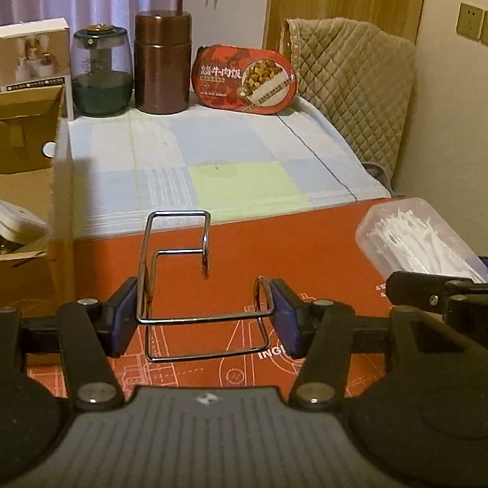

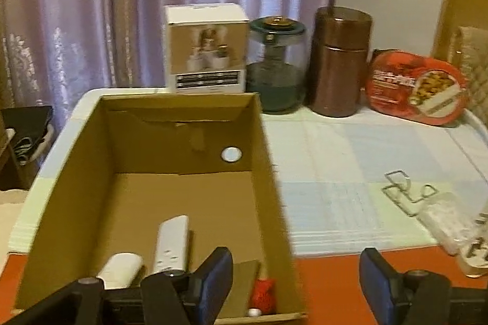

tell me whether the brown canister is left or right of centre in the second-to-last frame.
left

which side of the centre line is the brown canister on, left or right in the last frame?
right

